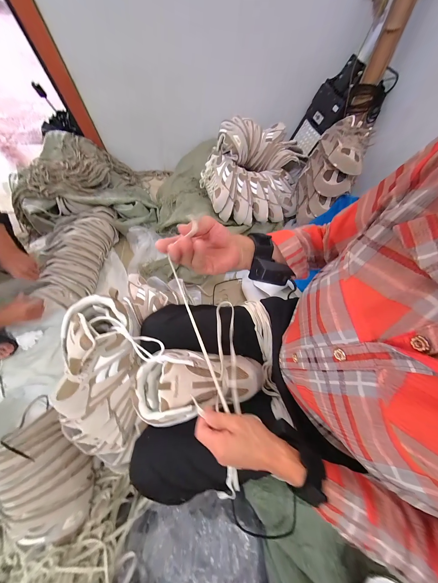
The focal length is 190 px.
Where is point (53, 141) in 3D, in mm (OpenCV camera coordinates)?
(-877, -794, 985)

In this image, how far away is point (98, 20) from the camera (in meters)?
0.792

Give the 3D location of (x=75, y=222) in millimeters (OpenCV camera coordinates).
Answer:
(-617, -296, 799)

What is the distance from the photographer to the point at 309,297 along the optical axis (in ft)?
0.806

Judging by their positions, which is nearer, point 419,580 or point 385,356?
point 385,356

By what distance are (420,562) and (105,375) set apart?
47.8 centimetres

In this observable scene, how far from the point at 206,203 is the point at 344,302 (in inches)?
30.22

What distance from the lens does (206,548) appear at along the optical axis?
1.471ft

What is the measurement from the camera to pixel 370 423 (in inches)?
6.51

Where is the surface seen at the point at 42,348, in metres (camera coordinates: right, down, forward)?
(-0.696, 0.225, 0.734)

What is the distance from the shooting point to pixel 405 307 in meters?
0.161

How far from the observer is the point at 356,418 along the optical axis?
17.7 centimetres

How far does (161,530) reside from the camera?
1.590 ft

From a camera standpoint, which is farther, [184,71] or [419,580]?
[184,71]

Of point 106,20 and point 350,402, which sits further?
point 106,20

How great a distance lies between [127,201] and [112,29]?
723mm

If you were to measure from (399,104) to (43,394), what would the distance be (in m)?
1.900

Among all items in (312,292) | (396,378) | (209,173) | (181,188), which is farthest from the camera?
(181,188)

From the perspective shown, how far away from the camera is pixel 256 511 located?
0.495 meters

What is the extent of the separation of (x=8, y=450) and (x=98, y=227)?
0.798 m

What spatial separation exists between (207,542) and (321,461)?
44.1cm

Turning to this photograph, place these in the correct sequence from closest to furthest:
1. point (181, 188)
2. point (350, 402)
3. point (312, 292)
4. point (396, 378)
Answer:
point (396, 378) → point (350, 402) → point (312, 292) → point (181, 188)

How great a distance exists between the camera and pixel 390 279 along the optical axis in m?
0.166
